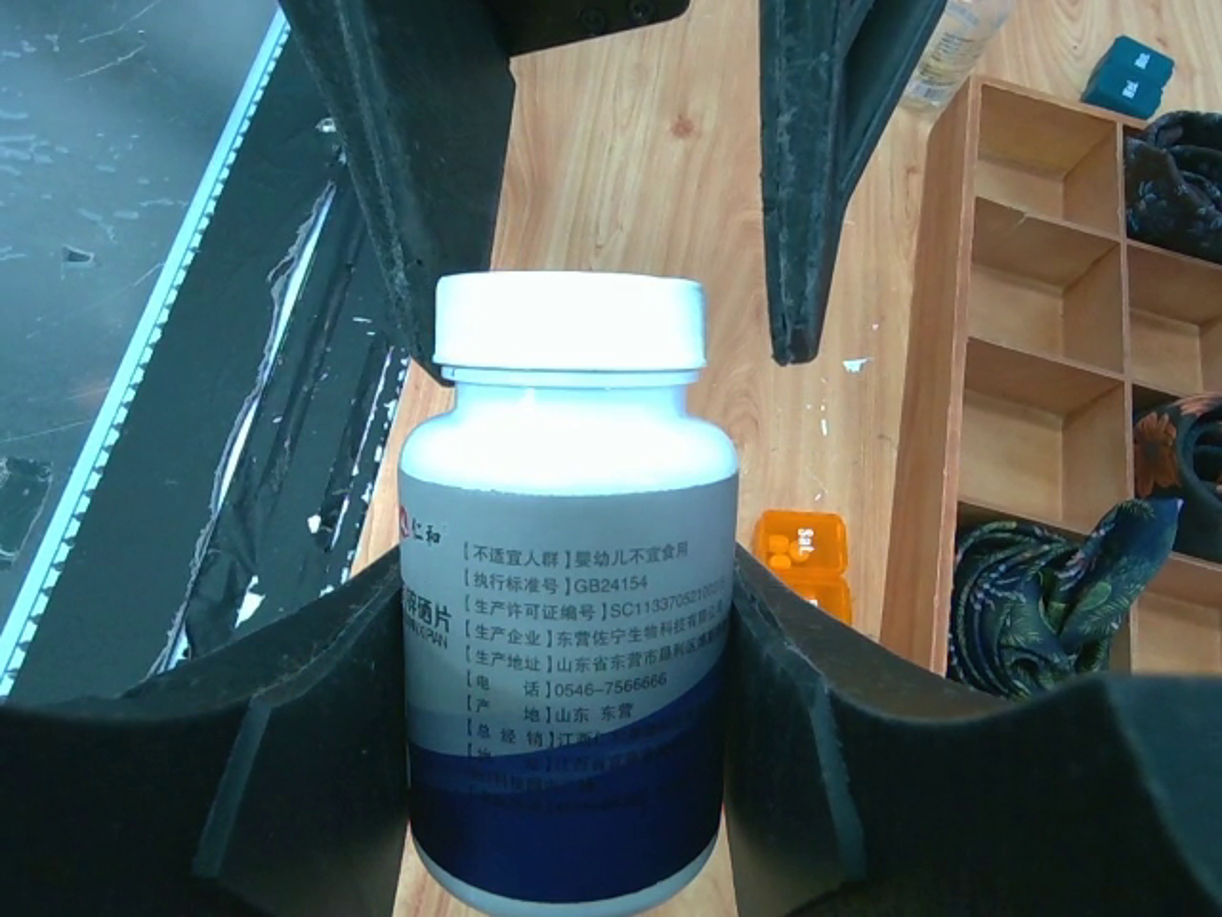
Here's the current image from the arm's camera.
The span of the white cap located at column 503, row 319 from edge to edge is 1 cm.
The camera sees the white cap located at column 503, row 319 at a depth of 9 cm.
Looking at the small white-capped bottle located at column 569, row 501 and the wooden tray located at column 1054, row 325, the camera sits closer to the small white-capped bottle.
